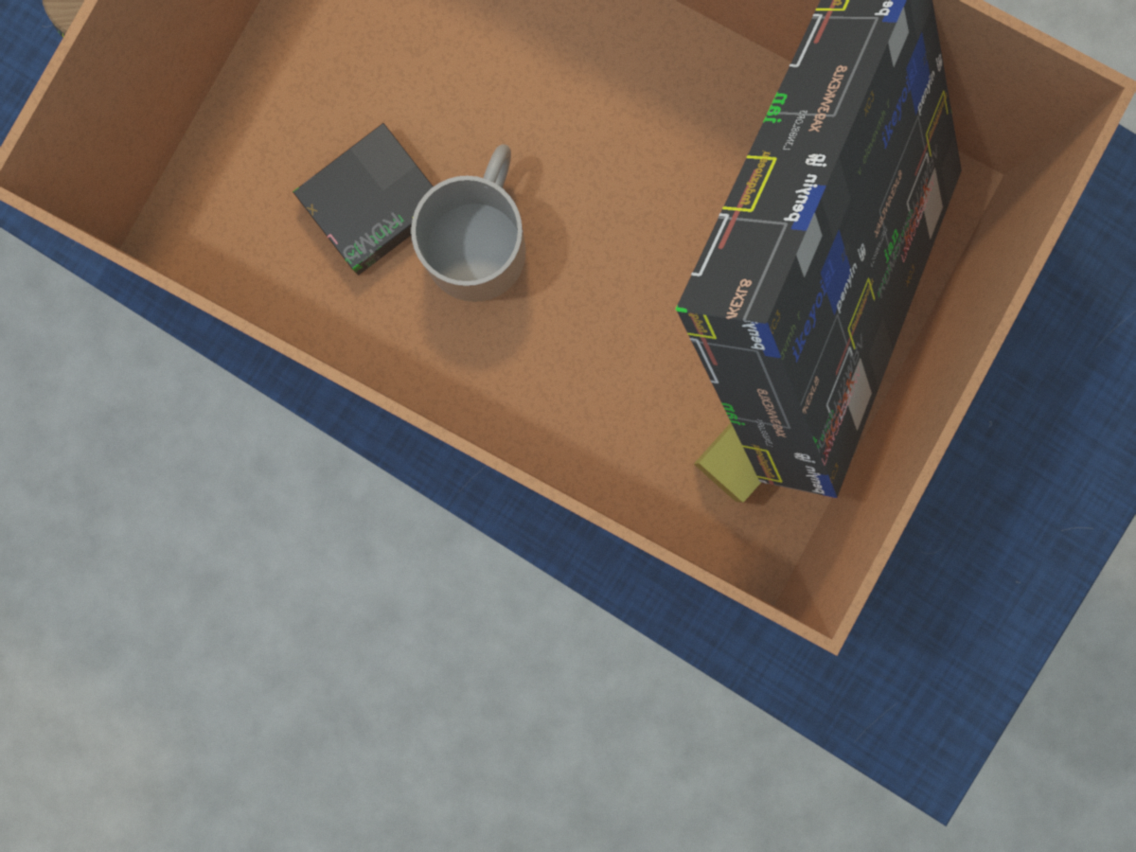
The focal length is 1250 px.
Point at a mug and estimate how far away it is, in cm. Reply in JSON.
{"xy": [471, 233], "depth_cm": 98.7}
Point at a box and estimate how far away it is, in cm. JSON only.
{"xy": [366, 198], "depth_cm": 96.4}
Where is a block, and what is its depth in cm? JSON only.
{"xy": [729, 466], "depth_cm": 93.8}
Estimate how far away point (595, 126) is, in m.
0.995
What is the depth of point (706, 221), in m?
0.991
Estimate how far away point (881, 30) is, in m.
0.749
